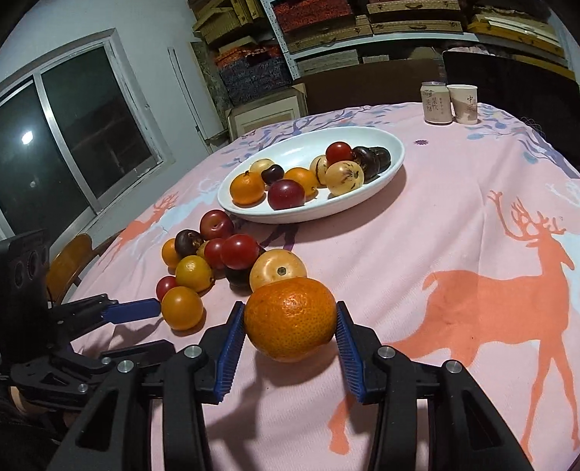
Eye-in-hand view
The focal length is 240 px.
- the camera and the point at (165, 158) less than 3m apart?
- Yes
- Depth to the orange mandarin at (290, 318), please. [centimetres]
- 9.6cm
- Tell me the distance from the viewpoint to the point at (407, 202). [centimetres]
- 22.1cm
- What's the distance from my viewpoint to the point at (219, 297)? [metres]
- 0.205m
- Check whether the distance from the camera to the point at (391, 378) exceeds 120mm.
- No
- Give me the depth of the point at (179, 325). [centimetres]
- 16.9cm
